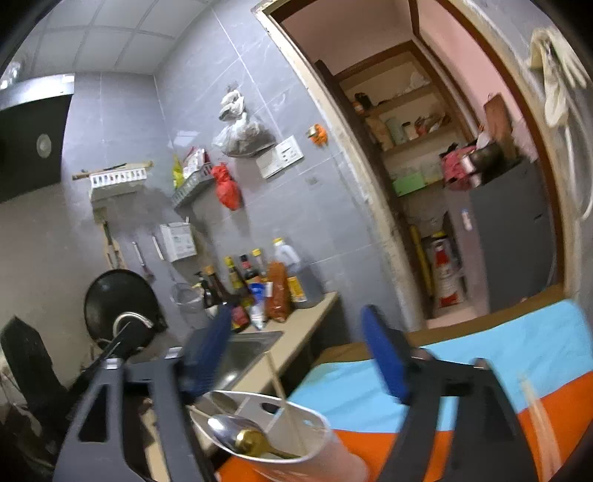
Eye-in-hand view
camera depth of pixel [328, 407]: 283 millimeters
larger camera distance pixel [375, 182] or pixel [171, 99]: pixel [171, 99]
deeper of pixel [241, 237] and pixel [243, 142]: pixel [241, 237]
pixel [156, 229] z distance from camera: 852 millimeters
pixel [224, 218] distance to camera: 956 millimeters
